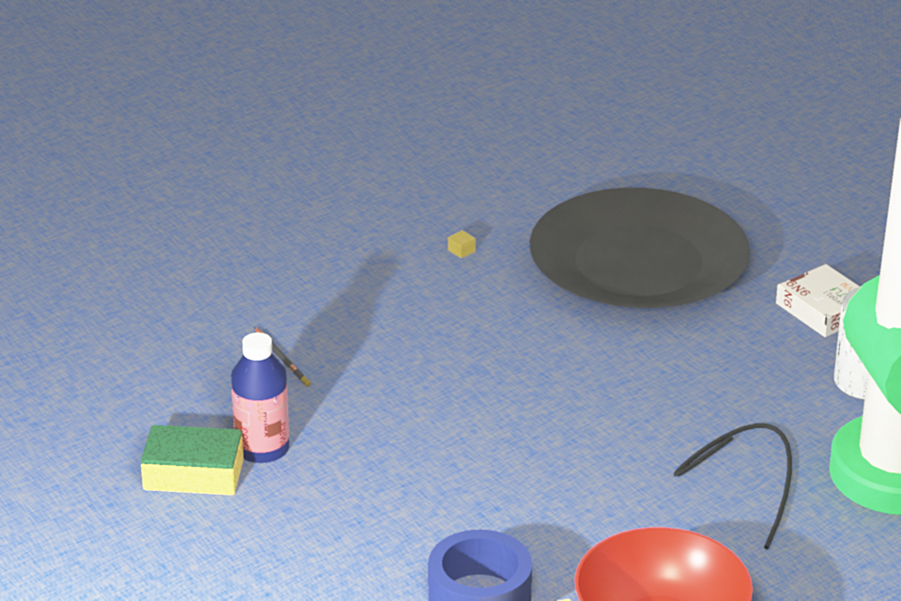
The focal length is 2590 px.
**How far do you reckon the sponge @ (192, 459) is from pixel (854, 273) in centimeters? A rough figure will do. Write numbers in words.**
eighty-six centimetres

**Pixel (854, 273) farther than pixel (712, 576) by in centimeters? A rough figure will do. Write numbers in words.**
forty-nine centimetres

**Where along the depth axis is the pen @ (288, 362), counting from the camera in centimeters? A rough figure will do. Write numbers in words.**
two hundred ninety-one centimetres

**If you stretched a string from the box @ (816, 298) straight to the plate @ (639, 247), how long would it be in centimeters? A rough figure will do. Write numbers in words.**
twenty-four centimetres

